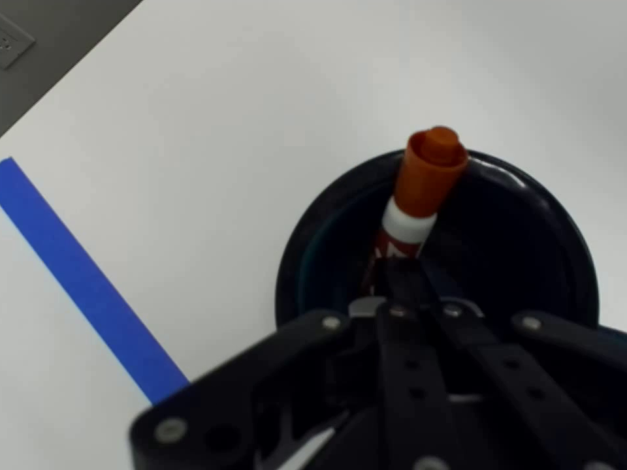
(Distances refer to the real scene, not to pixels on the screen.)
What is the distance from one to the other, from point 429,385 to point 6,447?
0.268 meters

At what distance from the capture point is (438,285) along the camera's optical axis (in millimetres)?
183

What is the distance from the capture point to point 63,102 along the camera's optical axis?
0.911 ft

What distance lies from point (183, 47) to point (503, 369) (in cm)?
24.8

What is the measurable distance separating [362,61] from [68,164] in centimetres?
17.6

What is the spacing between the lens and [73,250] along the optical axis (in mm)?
266

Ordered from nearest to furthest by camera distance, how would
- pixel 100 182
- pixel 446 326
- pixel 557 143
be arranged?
pixel 446 326 < pixel 557 143 < pixel 100 182

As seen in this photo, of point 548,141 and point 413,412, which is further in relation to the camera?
point 548,141

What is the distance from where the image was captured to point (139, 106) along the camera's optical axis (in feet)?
0.891

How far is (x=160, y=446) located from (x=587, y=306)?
0.134m

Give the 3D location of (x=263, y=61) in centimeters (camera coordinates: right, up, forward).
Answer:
(-2.8, 9.6, 26.6)

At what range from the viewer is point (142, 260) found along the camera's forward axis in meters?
0.261

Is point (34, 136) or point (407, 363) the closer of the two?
point (407, 363)

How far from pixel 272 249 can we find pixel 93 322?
10.7cm

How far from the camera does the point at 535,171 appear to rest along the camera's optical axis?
0.788 ft

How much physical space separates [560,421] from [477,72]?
210 mm

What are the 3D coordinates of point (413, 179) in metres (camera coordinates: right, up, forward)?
(0.029, 0.016, 0.139)

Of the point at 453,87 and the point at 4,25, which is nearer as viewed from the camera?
the point at 453,87

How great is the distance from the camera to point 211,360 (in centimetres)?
25.0

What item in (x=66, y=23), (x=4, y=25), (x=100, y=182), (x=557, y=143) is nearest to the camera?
(x=557, y=143)

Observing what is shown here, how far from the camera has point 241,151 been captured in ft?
0.856

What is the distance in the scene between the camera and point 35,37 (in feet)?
2.523

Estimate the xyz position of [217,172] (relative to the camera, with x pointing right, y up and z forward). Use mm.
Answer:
(-52, 34, 261)
